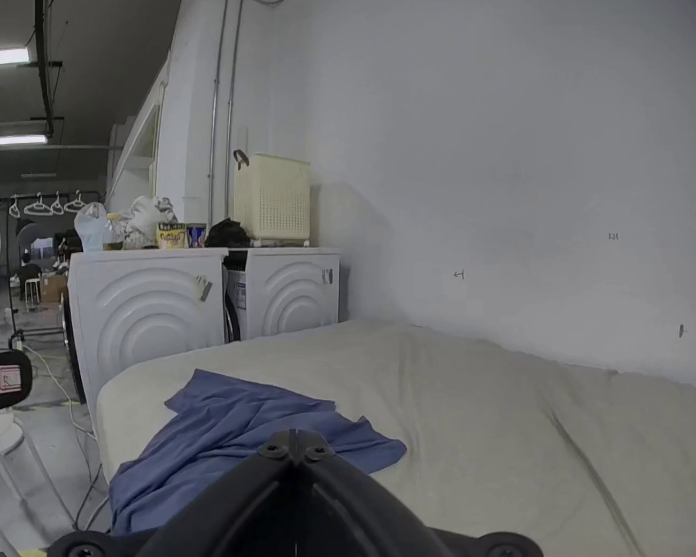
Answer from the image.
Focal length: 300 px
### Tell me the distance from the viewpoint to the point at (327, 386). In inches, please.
Around 27.3 inches.

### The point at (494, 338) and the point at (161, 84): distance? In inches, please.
Around 133.0 inches.

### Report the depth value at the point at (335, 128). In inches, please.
Around 66.7 inches.

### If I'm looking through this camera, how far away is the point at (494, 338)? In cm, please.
Around 116.5 centimeters.

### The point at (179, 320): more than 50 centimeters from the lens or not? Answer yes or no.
Yes.

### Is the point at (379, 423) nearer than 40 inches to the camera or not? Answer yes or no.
Yes.

